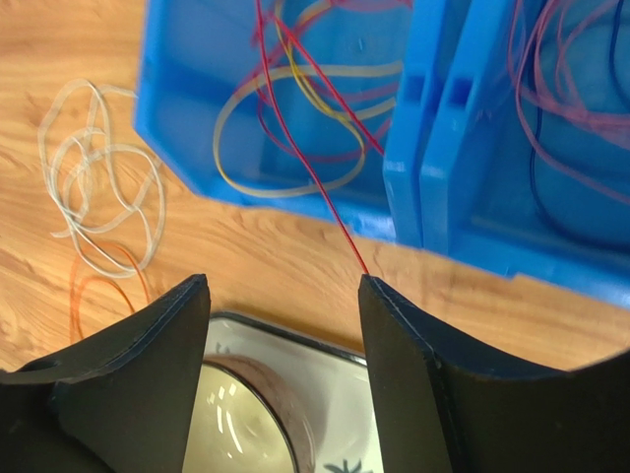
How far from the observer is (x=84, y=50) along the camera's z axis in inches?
15.69

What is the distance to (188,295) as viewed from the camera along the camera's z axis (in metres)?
0.117

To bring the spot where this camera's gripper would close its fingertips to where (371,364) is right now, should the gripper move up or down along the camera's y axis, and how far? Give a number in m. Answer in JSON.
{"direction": "down", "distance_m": 0.020}

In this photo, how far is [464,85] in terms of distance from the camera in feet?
0.497

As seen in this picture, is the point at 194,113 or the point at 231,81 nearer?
the point at 194,113

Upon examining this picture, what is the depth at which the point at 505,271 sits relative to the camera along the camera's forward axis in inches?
7.93

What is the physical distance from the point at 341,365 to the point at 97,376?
24.5 cm

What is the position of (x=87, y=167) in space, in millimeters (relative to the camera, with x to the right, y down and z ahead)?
(-229, -70, 407)

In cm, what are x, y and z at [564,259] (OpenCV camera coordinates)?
(10.9, 1.0, 19.4)

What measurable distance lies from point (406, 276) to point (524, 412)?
22.9 cm

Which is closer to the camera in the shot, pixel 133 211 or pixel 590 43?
pixel 590 43

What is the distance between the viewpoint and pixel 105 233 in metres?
0.401

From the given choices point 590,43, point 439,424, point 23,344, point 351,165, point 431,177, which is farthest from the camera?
point 23,344

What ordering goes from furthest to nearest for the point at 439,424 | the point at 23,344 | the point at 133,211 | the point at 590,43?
the point at 23,344 > the point at 133,211 > the point at 590,43 > the point at 439,424

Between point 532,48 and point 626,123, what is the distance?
58 millimetres

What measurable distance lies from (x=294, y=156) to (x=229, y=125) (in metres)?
0.053

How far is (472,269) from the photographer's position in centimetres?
25.8

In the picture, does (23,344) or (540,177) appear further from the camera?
(23,344)

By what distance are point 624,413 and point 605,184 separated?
22.6cm

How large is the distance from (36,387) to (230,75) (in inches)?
9.72

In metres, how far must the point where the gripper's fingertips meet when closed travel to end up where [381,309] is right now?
0.049

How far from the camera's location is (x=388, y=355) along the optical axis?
103 mm

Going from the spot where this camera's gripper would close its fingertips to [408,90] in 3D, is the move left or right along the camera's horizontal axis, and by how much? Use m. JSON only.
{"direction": "right", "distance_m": 0.046}

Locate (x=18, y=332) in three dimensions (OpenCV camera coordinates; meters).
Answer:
(-0.359, 0.116, 0.485)

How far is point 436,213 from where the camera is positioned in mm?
174

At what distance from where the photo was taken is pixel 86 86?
1.316 ft

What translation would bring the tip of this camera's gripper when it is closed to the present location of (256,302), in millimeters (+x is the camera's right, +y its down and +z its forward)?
(-35, 35, 180)
